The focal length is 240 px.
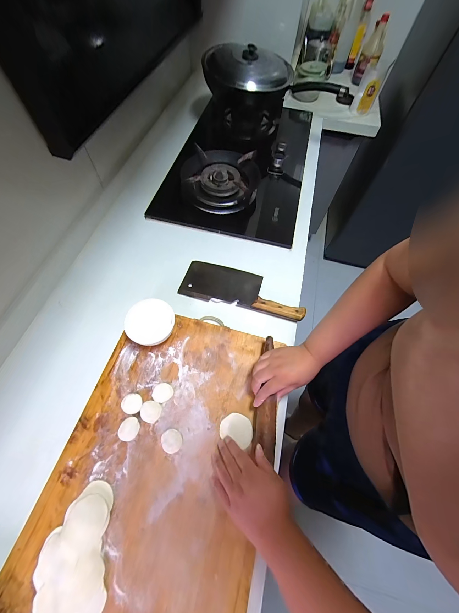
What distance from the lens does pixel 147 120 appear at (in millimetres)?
1209

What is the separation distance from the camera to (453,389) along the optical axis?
0.647ft

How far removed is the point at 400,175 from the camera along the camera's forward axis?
1.027 m

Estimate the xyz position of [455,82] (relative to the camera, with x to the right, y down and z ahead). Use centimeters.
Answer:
(70.8, -70.1, 75.0)

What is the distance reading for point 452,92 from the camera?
0.770m

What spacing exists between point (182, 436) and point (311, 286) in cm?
155.6

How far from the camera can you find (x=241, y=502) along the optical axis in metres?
0.330

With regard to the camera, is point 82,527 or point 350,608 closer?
point 350,608

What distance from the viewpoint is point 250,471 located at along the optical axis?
35.8cm

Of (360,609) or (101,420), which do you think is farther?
(101,420)

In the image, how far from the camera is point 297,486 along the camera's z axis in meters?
0.586

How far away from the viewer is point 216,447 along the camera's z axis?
16.74 inches

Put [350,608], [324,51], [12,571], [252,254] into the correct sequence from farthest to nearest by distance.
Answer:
1. [324,51]
2. [252,254]
3. [12,571]
4. [350,608]

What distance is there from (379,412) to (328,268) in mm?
1504

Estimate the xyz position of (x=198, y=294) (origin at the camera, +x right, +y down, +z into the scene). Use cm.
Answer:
(-7.7, -2.8, 58.6)

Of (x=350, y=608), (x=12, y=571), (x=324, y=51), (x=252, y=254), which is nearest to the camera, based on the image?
(x=350, y=608)

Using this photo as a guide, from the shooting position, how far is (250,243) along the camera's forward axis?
0.689m

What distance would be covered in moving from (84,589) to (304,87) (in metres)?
1.239

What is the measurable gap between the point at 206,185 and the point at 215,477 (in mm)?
715

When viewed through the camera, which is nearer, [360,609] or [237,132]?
[360,609]

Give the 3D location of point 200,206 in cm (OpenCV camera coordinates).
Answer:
(-8.9, -30.2, 72.3)

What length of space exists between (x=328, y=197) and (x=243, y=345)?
3.975 feet

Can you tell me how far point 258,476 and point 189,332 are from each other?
0.952ft
